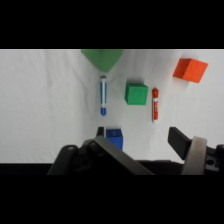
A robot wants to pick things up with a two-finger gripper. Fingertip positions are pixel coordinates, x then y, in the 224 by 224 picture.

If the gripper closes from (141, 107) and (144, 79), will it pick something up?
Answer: Yes

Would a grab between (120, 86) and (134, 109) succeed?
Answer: No

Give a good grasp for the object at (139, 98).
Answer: [[135, 79], [135, 106]]

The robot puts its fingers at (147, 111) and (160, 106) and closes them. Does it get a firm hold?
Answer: Yes

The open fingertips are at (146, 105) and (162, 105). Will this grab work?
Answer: Yes

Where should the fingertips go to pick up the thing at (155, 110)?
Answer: [[148, 107], [159, 105]]

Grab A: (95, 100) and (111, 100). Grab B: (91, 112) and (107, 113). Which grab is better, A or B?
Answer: A

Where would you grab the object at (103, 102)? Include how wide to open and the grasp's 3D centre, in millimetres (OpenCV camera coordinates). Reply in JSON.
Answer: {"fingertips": [[97, 97], [109, 97]], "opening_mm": 38, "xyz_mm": [-29, -53, 388]}

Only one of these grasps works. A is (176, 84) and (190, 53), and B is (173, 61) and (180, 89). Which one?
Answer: A

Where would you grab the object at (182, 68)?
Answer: [[182, 84], [193, 56]]

